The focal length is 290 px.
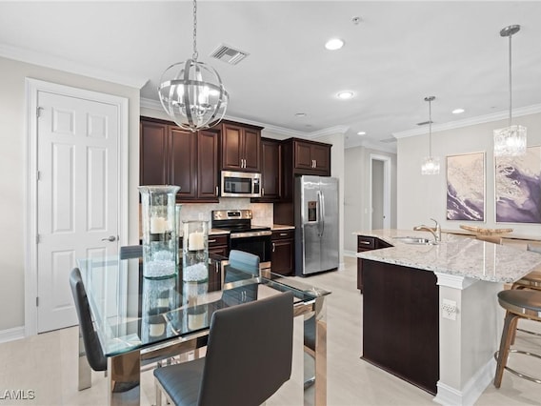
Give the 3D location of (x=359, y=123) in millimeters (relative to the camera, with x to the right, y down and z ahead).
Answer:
(1580, -1408, 5211)

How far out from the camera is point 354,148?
22.9 feet

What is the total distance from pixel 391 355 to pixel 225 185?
10.1 ft

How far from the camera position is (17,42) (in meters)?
2.57

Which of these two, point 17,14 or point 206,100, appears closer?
point 206,100

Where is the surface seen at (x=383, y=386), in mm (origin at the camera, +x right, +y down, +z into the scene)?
(795, 1291, 2068)

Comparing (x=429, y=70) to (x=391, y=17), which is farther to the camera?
(x=429, y=70)

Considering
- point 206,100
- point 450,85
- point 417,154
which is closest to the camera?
point 206,100

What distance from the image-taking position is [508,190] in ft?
14.4

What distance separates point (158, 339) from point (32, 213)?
2591mm

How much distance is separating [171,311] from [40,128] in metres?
2.64

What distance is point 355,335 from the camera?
2.85m

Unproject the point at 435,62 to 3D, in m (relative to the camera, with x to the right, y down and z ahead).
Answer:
(1.64, -1.39, 2.91)

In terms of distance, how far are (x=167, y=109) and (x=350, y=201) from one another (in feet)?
19.3

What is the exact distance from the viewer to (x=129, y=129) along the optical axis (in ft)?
10.9

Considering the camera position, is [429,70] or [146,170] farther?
[146,170]

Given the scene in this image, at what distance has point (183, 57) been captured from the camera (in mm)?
2872

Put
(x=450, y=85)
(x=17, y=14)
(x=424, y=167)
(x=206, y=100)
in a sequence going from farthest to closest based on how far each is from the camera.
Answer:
1. (x=424, y=167)
2. (x=450, y=85)
3. (x=17, y=14)
4. (x=206, y=100)

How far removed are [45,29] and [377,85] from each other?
328 centimetres

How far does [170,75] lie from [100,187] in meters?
1.71

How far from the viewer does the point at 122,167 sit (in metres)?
3.25

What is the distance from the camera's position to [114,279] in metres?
1.74

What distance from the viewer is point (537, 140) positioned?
415 cm
